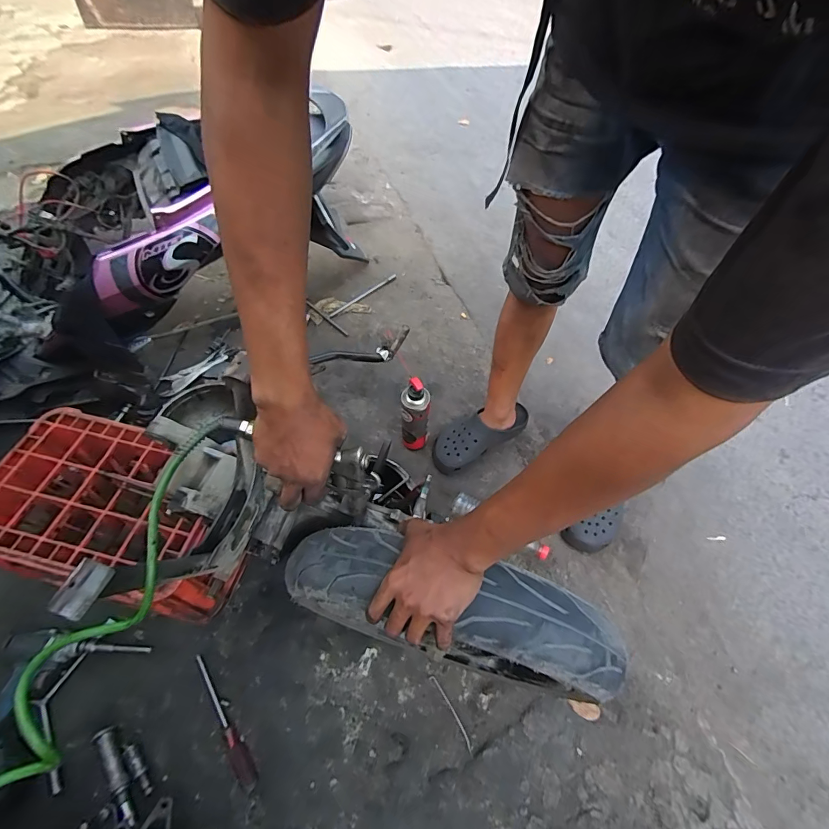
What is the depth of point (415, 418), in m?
0.938
